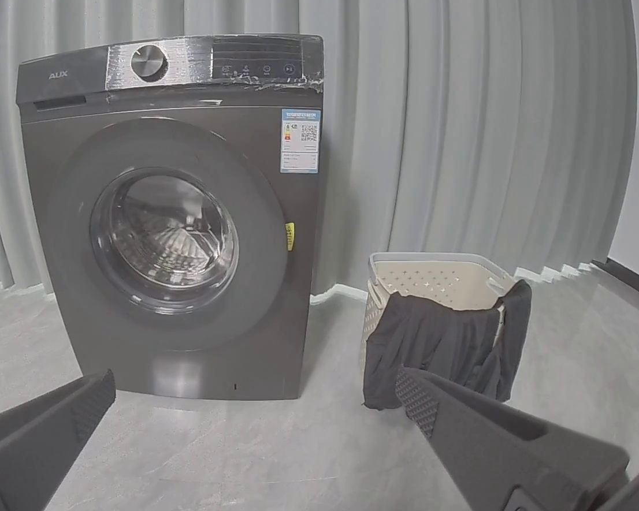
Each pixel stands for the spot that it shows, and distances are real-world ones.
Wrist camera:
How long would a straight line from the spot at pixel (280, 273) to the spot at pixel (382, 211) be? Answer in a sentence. The segment joining the spot at pixel (280, 273) and the spot at pixel (382, 211) has a length of 28.9 inches.
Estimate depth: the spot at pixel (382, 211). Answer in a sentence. From where the picture was taken, the spot at pixel (382, 211) is about 46.3 inches away.
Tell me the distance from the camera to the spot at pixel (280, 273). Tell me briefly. The spot at pixel (280, 273) sits 21.4 inches from the camera.
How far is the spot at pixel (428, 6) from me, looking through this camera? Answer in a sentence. Relative to the camera, the spot at pixel (428, 6) sits at a depth of 35.6 inches.
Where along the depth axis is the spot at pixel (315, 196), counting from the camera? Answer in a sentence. The spot at pixel (315, 196) lies at roughly 21.4 inches from the camera.
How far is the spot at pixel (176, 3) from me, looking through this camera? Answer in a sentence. The range from the camera to the spot at pixel (176, 3) is 28.4 inches.
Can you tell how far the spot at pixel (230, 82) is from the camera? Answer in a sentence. Judging by eye, the spot at pixel (230, 82) is 16.6 inches from the camera.
